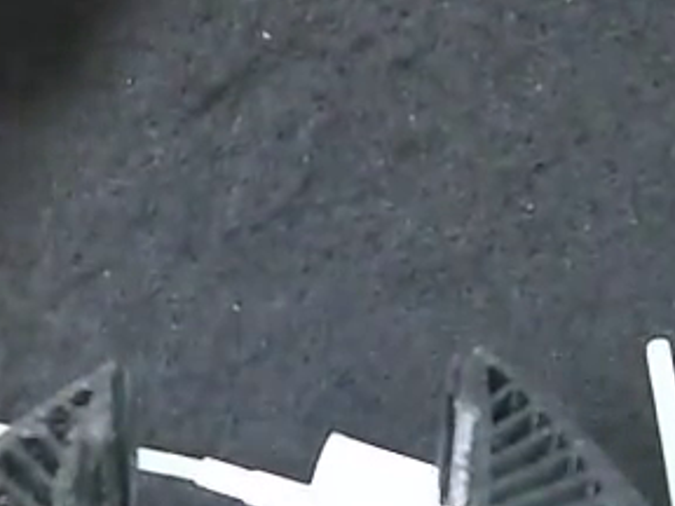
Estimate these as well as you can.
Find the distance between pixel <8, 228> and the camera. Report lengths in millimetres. 173 mm
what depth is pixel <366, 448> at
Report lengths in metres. 0.166 m
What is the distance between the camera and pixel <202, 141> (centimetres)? 17.9 cm
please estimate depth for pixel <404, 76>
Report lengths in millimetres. 185 mm
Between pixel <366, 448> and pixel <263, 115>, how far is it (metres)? 0.058 m
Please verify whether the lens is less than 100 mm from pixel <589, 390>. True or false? false
